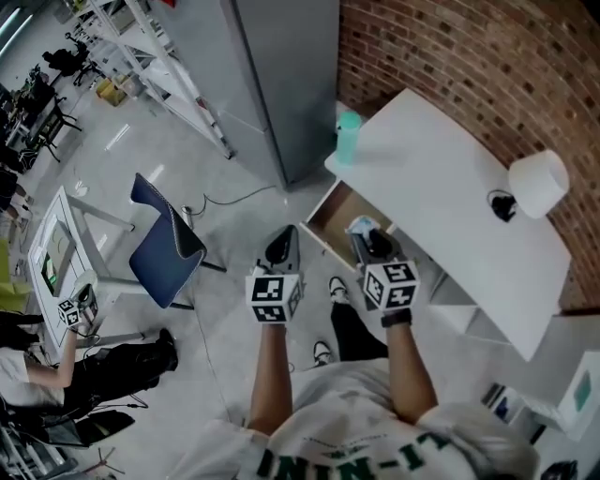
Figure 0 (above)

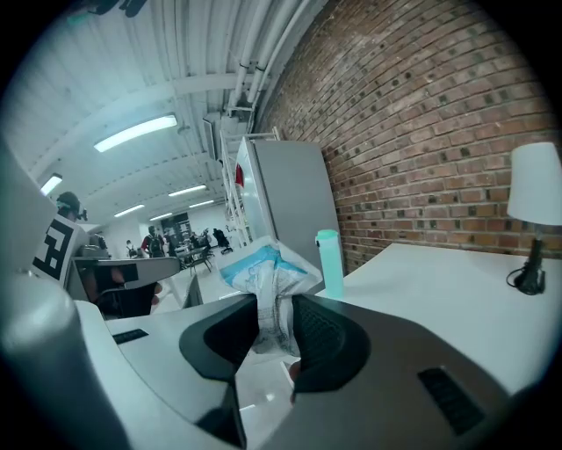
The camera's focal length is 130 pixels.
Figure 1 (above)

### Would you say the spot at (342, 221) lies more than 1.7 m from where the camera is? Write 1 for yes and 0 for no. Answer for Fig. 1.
0

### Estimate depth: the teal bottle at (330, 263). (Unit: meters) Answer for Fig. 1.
I'd estimate 0.384 m.

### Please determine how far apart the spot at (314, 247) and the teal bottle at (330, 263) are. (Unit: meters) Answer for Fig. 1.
About 0.450 m.

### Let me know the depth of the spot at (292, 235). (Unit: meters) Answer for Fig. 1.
I'd say 0.763 m.

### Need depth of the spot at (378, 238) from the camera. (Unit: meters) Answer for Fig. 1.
Around 0.716 m.

